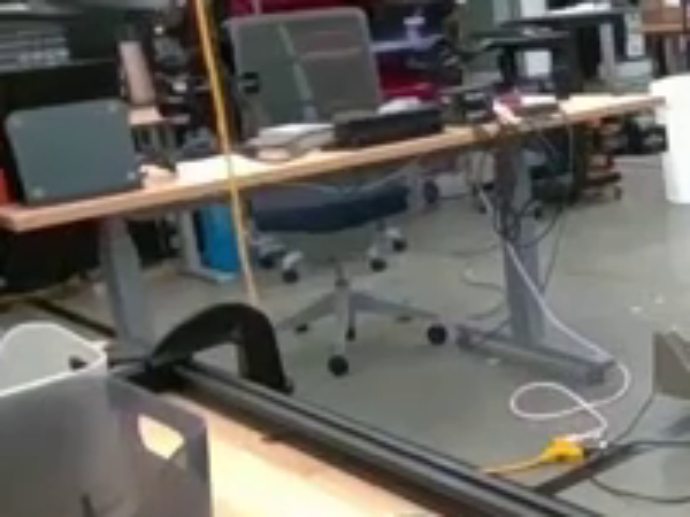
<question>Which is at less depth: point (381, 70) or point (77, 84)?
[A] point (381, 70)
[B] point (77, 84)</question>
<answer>B</answer>
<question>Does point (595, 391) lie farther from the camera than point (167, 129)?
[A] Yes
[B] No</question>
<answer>B</answer>
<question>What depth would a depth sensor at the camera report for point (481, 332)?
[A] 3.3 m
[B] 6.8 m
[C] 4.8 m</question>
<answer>A</answer>
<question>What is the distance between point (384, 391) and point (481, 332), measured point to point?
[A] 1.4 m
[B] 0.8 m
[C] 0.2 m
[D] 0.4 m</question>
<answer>D</answer>
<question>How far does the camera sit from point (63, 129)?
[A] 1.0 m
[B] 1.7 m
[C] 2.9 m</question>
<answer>C</answer>
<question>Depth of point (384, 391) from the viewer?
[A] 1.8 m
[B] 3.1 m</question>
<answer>B</answer>
